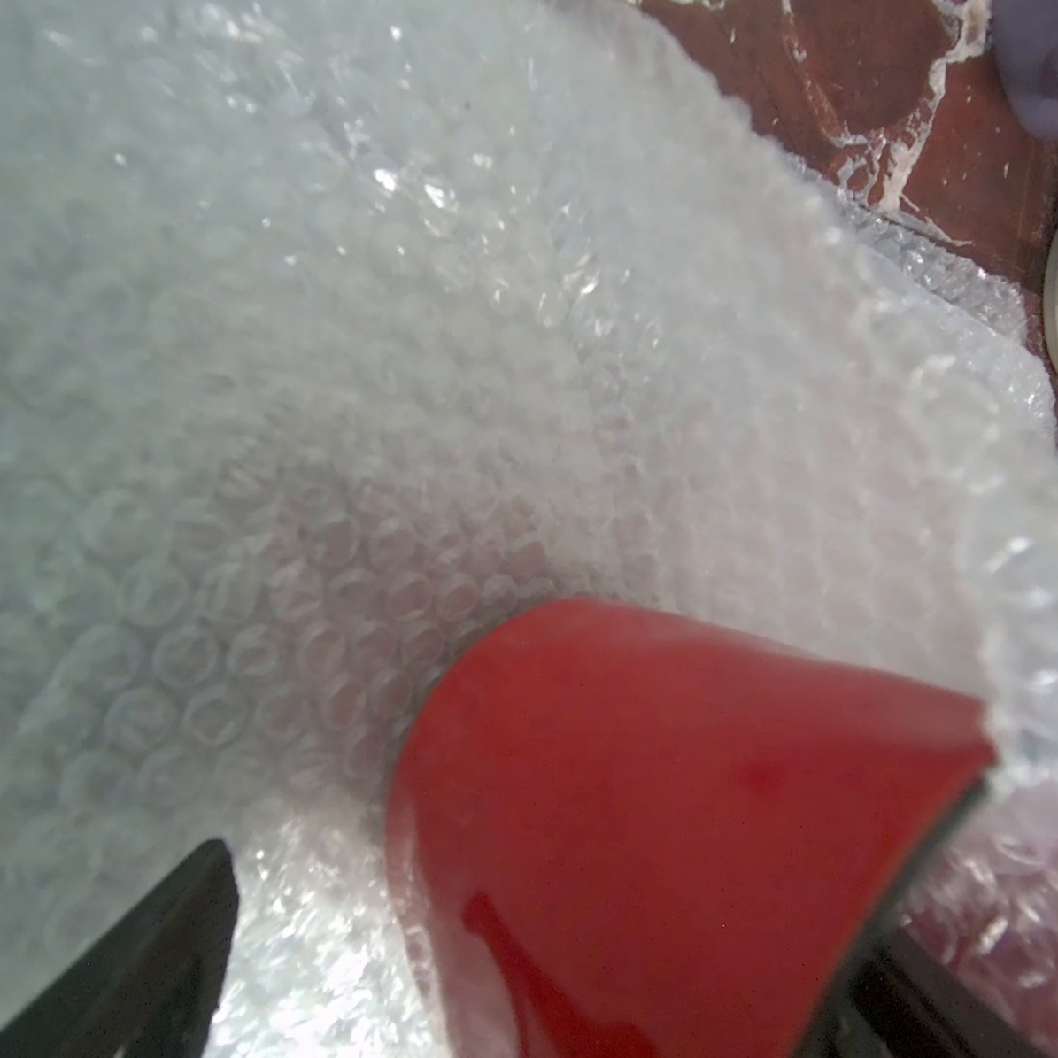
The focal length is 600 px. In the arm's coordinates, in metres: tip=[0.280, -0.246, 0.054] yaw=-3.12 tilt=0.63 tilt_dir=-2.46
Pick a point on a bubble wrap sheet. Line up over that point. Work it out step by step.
Bubble wrap sheet: pixel (210, 343)
Going straight down, the gripper lands at: (429, 777)
Gap right in the picture ≈ -0.035 m
Gap up in the picture ≈ 0.078 m
Picture right, in the arm's axes = (cos(yaw), sin(yaw)) = (cos(-3.12), sin(-3.12)) = (-1.000, -0.022)
Picture up, in the arm's axes = (-sin(yaw), cos(yaw)) = (0.022, -1.000)
Move = gap right * picture right + gap up * picture up = -0.035 * (-1.000, -0.022) + 0.078 * (0.022, -1.000) = (0.037, -0.077) m
New position = tip + move = (0.280, -0.246) + (0.037, -0.077) = (0.317, -0.323) m
Distance to move = sqrt(0.037^2 + (-0.077)^2) = 0.085 m
Lined up before moving (within 0.02 m)? 0.085 >= 0.02, so no
